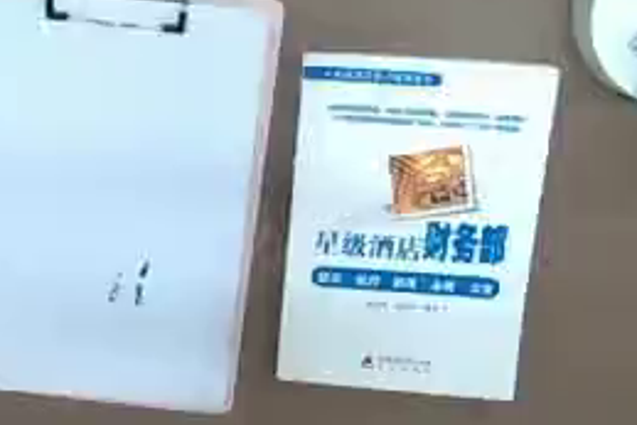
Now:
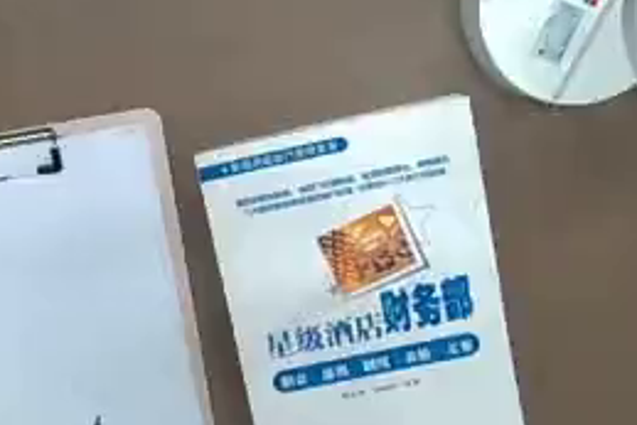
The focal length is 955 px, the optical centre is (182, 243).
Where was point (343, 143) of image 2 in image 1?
[437, 80]
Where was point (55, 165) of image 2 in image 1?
[179, 27]
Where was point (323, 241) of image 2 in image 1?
[393, 162]
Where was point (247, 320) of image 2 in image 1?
[304, 213]
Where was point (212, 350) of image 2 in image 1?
[266, 231]
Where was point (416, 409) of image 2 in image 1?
[427, 332]
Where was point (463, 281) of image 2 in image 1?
[503, 231]
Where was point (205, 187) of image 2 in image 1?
[305, 85]
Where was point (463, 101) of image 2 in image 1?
[554, 73]
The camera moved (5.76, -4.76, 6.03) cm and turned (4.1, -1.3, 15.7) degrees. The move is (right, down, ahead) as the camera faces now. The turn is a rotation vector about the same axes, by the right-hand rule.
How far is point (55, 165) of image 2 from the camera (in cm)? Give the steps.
Same point in image 1: (179, 27)
Lens distortion: small
Corrected for the turn = (179, 27) rotated by (-4.1, 1.3, -15.7) degrees = (152, 103)
Disparity in x = 152 − 55 = 97 px
Pixels from centre = 152 − 182 = -30 px
Depth = (focal length × move right − pixels from centre × move ahead) / disparity = (955 × 5.76 − (-30) × 6.03) / 97 = (5500.8 − (-180.9)) / 97 = 5681.7 / 97 = 58.6 cm
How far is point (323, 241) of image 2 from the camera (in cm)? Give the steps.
Same point in image 1: (393, 162)
Lens distortion: small
Corrected for the turn = (393, 162) rotated by (-4.1, 1.3, -15.7) degrees = (394, 173)
Disparity in x = 394 − 323 = 71 px
Pixels from centre = 394 − 182 = 212 px
Depth = (focal length × move right − pixels from centre × move ahead) / disparity = (955 × 5.76 − 212 × 6.03) / 71 = (5500.8 − 1278.36) / 71 = 4222.44 / 71 = 59.5 cm
